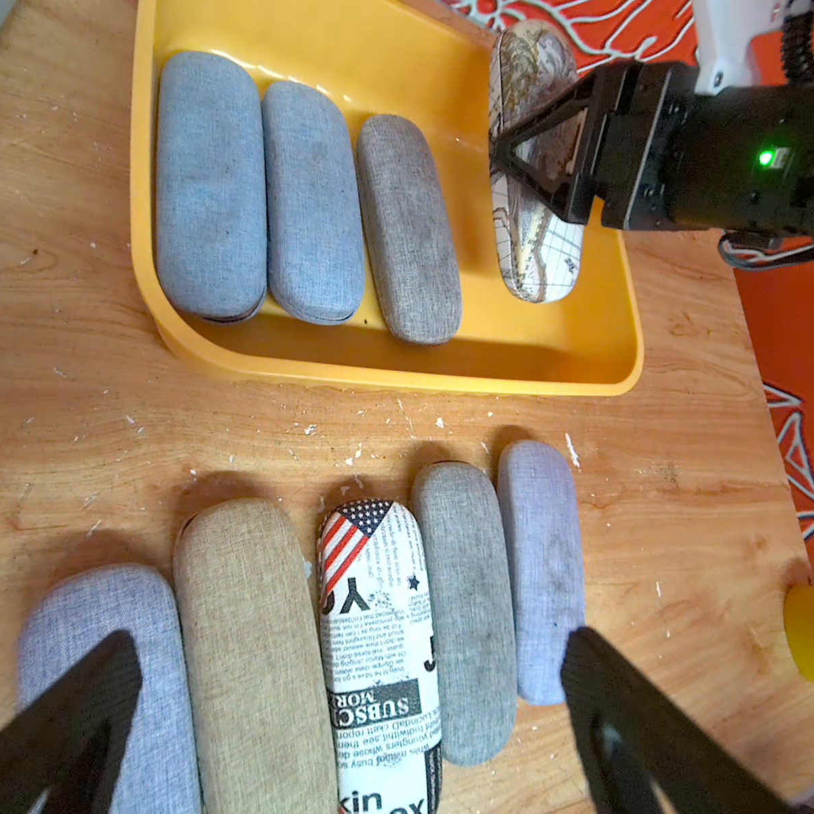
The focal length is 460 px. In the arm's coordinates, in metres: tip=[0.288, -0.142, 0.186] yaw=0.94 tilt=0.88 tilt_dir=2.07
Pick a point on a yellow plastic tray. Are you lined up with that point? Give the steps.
Yellow plastic tray: at (387, 60)
Where the gripper would land if lowered vertically: (211, 598)
Gap right in the image ~ 0.094 m
Gap up in the image ~ 0.335 m
Image right, in the arm's axes = (cos(yaw), sin(yaw)) = (cos(0.94), sin(0.94)) = (0.590, 0.808)
Image up, in the arm's axes = (-sin(yaw), cos(yaw)) = (-0.808, 0.590)
Move = gap right * image right + gap up * image up = 0.094 * (0.590, 0.808) + 0.335 * (-0.808, 0.590) = (-0.215, 0.274) m
New position = tip + move = (0.288, -0.142) + (-0.215, 0.274) = (0.073, 0.132) m
Distance to move = sqrt((-0.215)**2 + 0.274**2) = 0.348 m
Lined up (within 0.02 m)? 0.348 >= 0.02, so no
